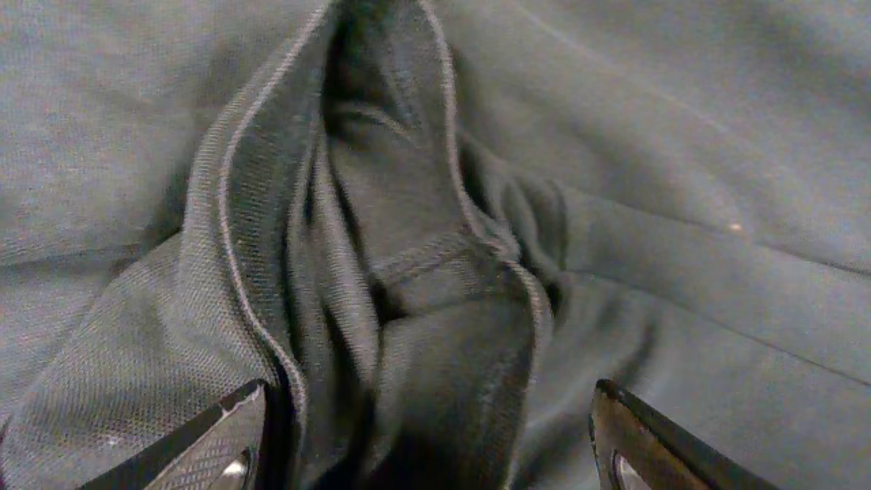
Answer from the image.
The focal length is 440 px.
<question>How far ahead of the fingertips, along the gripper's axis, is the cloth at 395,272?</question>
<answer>Estimated 4.3 centimetres.</answer>
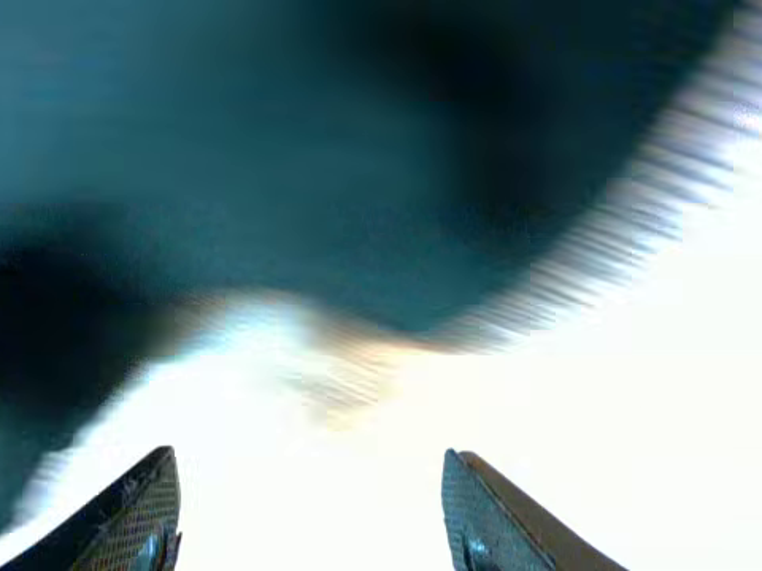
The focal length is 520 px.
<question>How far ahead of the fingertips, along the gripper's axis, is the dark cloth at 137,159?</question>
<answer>Estimated 3.5 centimetres.</answer>
